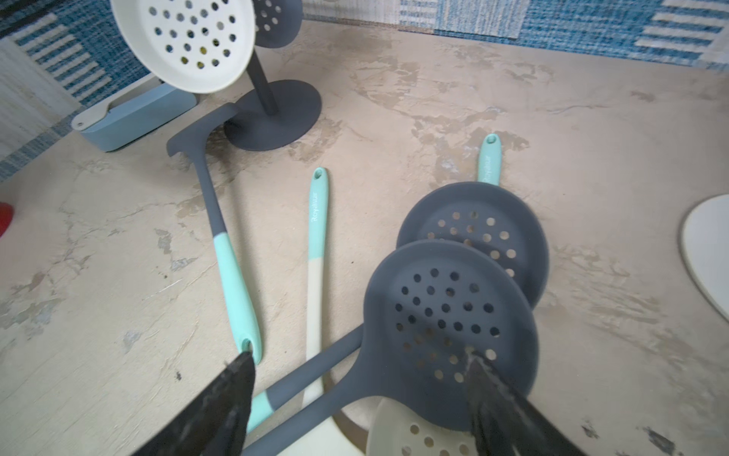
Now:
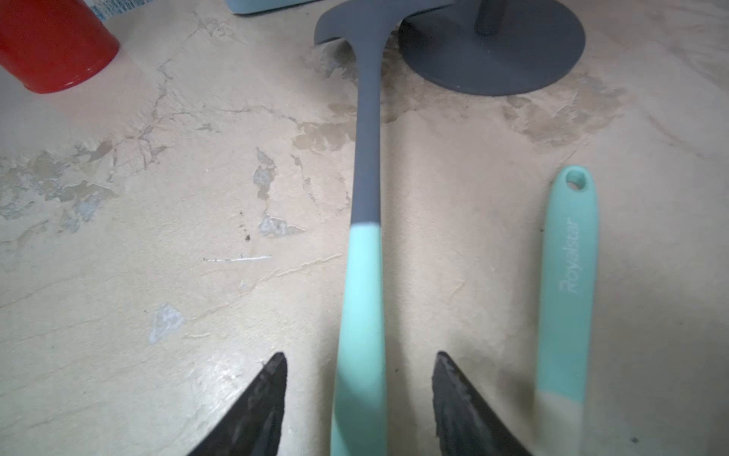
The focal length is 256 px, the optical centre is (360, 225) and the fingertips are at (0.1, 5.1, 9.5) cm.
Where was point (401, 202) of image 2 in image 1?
[245, 219]
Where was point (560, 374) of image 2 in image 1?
[314, 251]
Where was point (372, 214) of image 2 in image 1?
[221, 229]
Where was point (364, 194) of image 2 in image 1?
[214, 221]
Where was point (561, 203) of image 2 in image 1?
[312, 187]
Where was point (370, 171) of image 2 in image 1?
[216, 211]
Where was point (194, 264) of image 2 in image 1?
[136, 305]
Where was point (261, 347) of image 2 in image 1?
[190, 319]
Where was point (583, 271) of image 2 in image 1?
[319, 211]
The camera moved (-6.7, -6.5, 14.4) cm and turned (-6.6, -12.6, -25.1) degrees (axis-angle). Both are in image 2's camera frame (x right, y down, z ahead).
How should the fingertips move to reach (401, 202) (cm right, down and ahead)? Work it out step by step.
In image 1: (245, 219)
Lens distortion: small
Corrected for the turn = (245, 219) rotated by (6.6, 12.6, 25.1) degrees = (323, 157)
Disparity in x = 323 - 401 = -78 px
Pixels from centre = 323 - 360 = -37 px
Depth = (focal length * move right - pixels from centre * move ahead) / disparity = (256 * (-6.7) - (-37) * 14.4) / (-78) = (-1715.2 - (-532.8)) / (-78) = -1182.4 / (-78) = 15.2 cm
Right of the camera = (x - centre x) * depth / focal length = (401 - 360) * 15.2 / 256 = 2.4 cm
Down from the camera = (y - centre y) * depth / focal length = (202 - 225) * 15.2 / 256 = -1.4 cm
From the fingertips = (right, down, depth) - fingertips = (2.4, -1.4, 15.2) - (0.1, 5.1, 9.5) = (2.3, -6.5, 5.7) cm
Would the fingertips close on that exact spot? no
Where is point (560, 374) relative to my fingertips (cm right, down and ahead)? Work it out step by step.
In image 1: (314, 251)
Lens distortion: small
Corrected for the turn = (314, 251) rotated by (6.6, 12.6, 25.1) degrees = (369, 213)
Disparity in x = 369 - 560 = -191 px
Pixels from centre = 369 - 360 = 9 px
Depth = (focal length * move right - pixels from centre * move ahead) / disparity = (256 * (-6.7) - 9 * 14.4) / (-191) = (-1715.2 - 129.6) / (-191) = -1844.8 / (-191) = 9.7 cm
Right of the camera ≈ 7.6 cm
Down from the camera ≈ 5.3 cm
From the fingertips = (right, down, depth) - fingertips = (7.6, 5.3, 9.7) - (0.1, 5.1, 9.5) = (7.5, 0.2, 0.2) cm
Would the fingertips close on that exact spot? no
